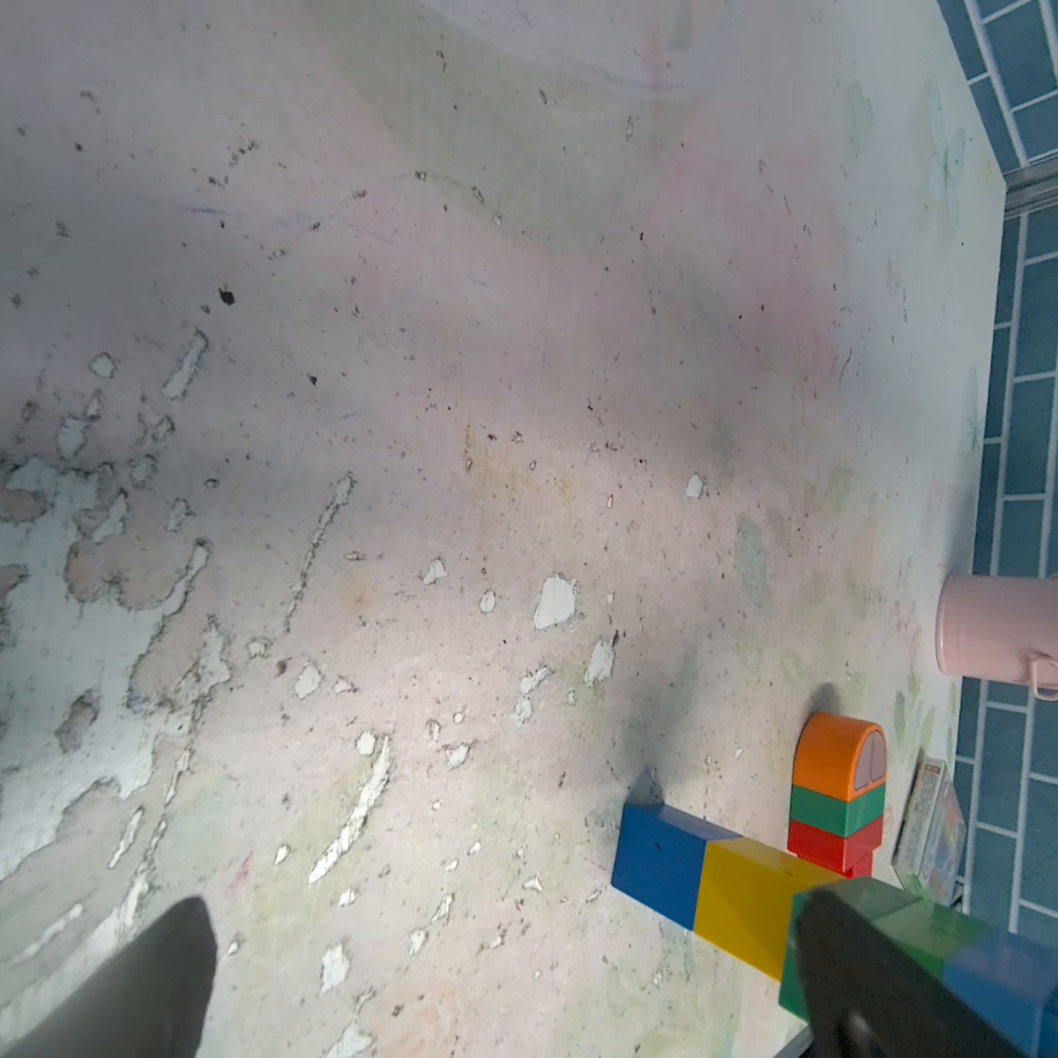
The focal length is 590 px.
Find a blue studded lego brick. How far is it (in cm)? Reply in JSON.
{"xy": [661, 835], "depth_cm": 23.7}
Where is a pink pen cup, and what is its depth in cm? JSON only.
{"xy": [1020, 629], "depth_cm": 50.5}
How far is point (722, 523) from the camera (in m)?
0.29
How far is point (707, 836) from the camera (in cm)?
23.1
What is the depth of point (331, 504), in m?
0.16
